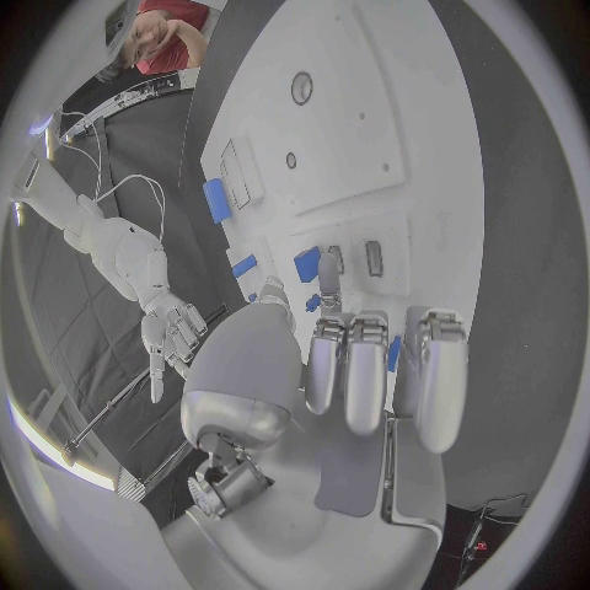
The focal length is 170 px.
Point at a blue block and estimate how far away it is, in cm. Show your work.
Location: (215, 197)
Edges: (211, 181), (223, 219)
Span in the image = √((223 - 211)² + (219 - 181)²) = 40 px
Physical span ≈ 5.9 cm
Distance from the camera = focal length · physical span / span in the image = 170 · 5.9 / 40 = 25.1 cm
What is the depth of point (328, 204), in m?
0.13
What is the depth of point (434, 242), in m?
0.08
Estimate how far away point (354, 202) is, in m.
0.11
